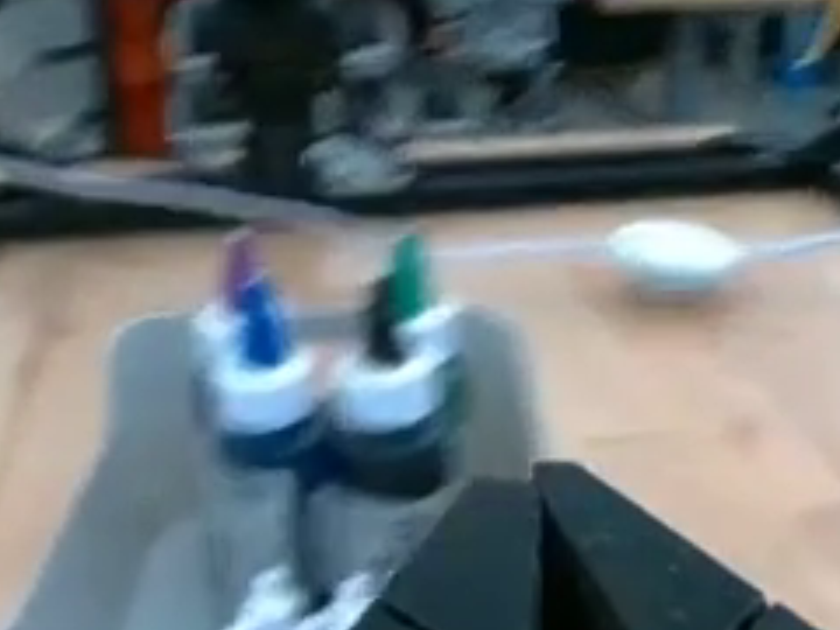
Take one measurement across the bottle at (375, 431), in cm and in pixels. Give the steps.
Actual size: about 3.3 cm
Endpoints: (329, 426), (447, 441)
Size in the image = sqrt((447 - 329)^2 + (441 - 426)^2) = 119 px
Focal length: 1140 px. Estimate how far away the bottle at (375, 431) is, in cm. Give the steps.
Depth = focal length * actual size / size in the image = 1140 * 3.3 / 119 = 31.6 cm
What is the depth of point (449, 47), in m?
2.26
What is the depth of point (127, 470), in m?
0.38
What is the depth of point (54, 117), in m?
2.63
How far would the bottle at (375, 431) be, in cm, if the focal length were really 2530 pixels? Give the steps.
Depth = focal length * actual size / size in the image = 2530 * 3.3 / 119 = 70.2 cm
